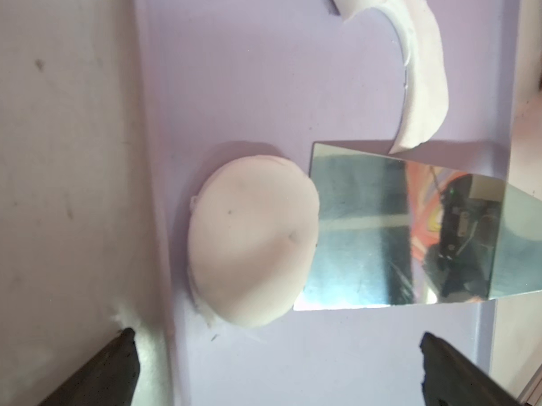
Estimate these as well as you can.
Input: Is the separation between the spot at (188, 145) and the camera under 6.2 cm?
Output: no
Input: How far is the spot at (76, 220) from where the picture was taken?
Output: roughly 8.9 cm
Input: When you look at this picture and think about how far things are from the camera, which would you say is nearer, the spot at (119, 404) or the spot at (314, 147)?
Output: the spot at (119, 404)
Input: Checking: how far is the spot at (427, 178) from my camera right now?
Output: roughly 16.2 cm
Input: the camera and the spot at (414, 288) more than 42 cm apart?
Output: no
Input: I'd like to know the distance between the spot at (76, 220) and the spot at (188, 145).
Output: roughly 3.9 cm
Input: Along the viewing direction, how far away is the spot at (199, 208)?
Output: roughly 10.5 cm
